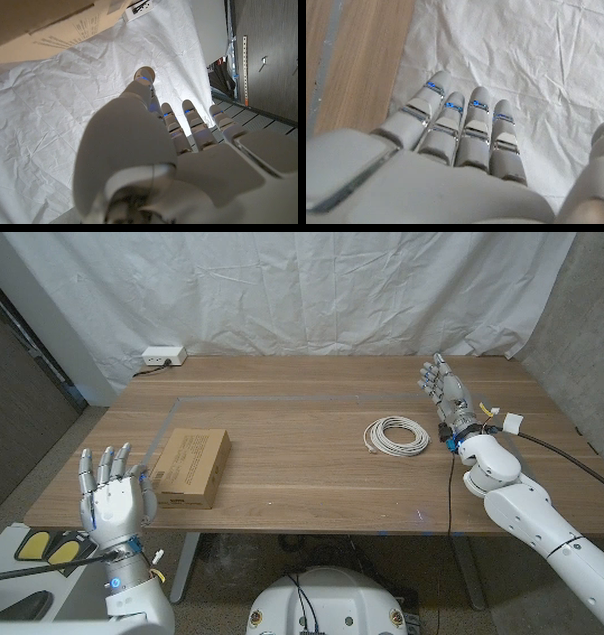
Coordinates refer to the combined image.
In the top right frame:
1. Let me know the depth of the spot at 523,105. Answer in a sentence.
Looking through the camera, the spot at 523,105 is about 21.9 inches away.
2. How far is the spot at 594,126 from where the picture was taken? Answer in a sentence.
The camera sees the spot at 594,126 at a depth of 21.5 inches.
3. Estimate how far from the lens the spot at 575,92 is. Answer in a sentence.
In camera coordinates, the spot at 575,92 has a depth of 21.3 inches.
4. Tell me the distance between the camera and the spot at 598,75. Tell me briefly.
The depth of the spot at 598,75 is 21.0 inches.
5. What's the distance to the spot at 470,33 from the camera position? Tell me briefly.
The depth of the spot at 470,33 is 21.7 inches.
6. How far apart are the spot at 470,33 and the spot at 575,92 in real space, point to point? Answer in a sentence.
The direct distance between the spot at 470,33 and the spot at 575,92 works out to 10.6 inches.
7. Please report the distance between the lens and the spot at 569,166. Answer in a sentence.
The spot at 569,166 lies at roughly 22.3 inches from the camera.
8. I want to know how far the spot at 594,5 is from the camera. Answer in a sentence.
The camera is separated from the spot at 594,5 by 20.3 inches.
